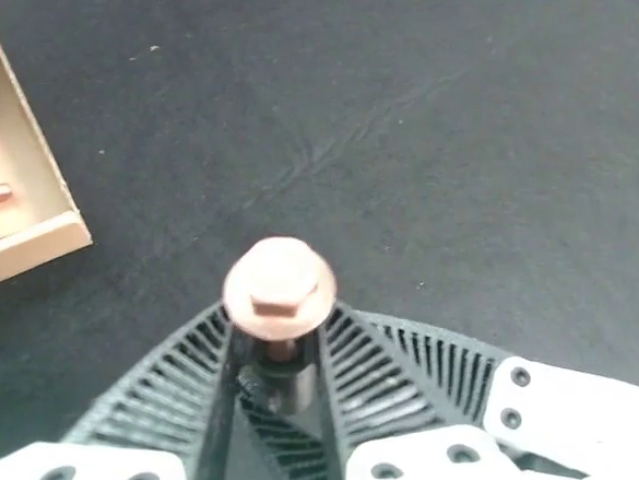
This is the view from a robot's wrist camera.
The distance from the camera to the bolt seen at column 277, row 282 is 10.9 cm.
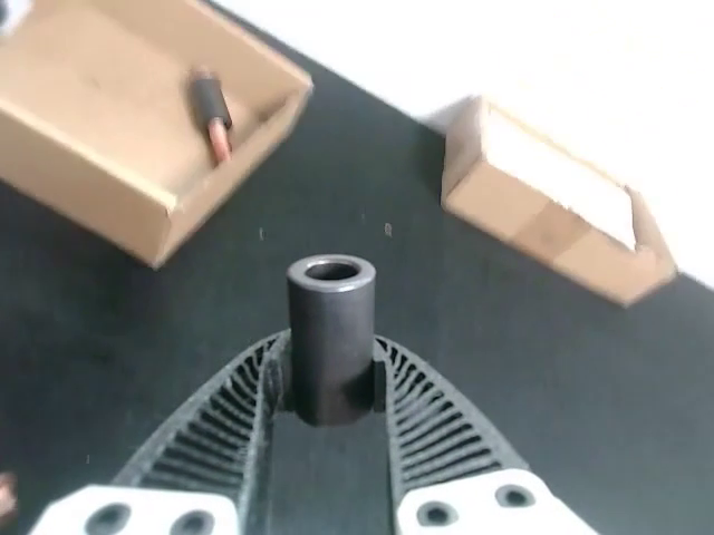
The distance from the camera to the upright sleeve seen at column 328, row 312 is 10.8 cm.
